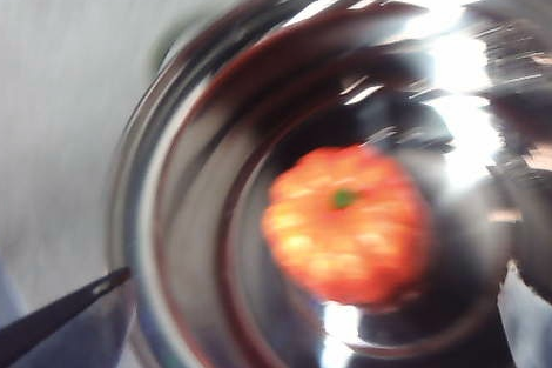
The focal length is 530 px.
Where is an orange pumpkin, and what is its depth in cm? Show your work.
Position in the image: (344, 222)
Endpoints: (284, 272), (415, 188)
Size in the image = √((415 − 284)² + (272 − 188)²) = 156 px
Real size ≈ 7.3 cm
Depth = focal length × real size / size in the image = 530 × 7.3 / 156 = 24.8 cm
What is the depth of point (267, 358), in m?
0.268
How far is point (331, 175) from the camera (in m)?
0.251
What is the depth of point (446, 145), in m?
0.321
